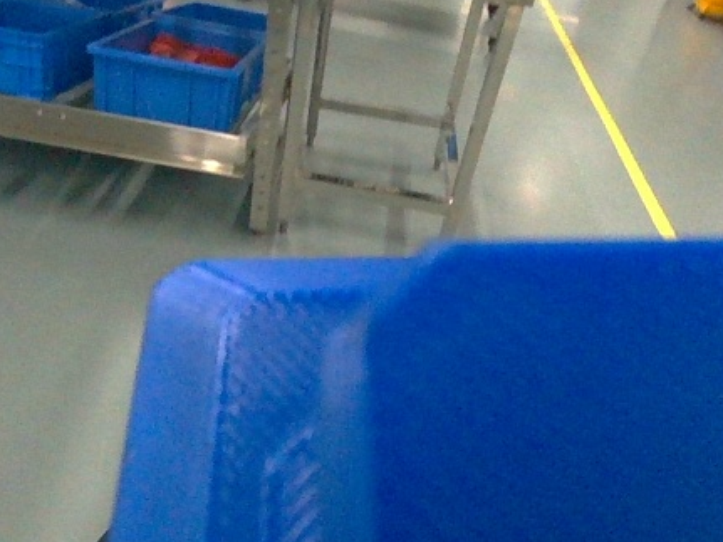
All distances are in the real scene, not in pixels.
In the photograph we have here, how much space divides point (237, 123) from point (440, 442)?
1729 millimetres

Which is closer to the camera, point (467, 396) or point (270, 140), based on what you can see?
point (467, 396)

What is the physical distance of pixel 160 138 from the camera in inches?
63.74

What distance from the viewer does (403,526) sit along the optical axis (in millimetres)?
55

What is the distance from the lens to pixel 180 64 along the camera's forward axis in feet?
5.06

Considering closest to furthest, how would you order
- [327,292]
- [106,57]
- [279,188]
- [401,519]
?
[401,519], [327,292], [106,57], [279,188]

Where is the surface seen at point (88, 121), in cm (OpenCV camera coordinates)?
(-65.5, -35.8, 160.3)

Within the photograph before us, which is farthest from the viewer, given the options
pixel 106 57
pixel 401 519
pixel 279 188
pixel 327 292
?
pixel 279 188

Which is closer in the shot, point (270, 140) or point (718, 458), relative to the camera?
point (718, 458)

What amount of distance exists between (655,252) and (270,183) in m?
1.80

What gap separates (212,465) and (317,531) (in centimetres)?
1.5

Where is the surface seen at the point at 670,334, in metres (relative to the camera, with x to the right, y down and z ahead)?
(0.027, 0.006, 0.061)

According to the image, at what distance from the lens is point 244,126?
1.70 m

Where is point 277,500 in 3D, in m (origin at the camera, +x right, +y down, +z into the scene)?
(-0.008, 0.022, 0.065)

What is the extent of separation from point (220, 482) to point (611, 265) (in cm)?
4.3

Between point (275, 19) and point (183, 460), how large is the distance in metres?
1.62

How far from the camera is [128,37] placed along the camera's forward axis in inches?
68.69

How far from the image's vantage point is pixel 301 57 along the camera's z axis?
1651 millimetres

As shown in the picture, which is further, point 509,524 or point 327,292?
point 327,292

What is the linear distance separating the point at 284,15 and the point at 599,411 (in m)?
1.62

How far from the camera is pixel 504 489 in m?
0.06

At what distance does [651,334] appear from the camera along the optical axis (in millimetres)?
61

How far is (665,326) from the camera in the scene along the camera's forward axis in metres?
0.06
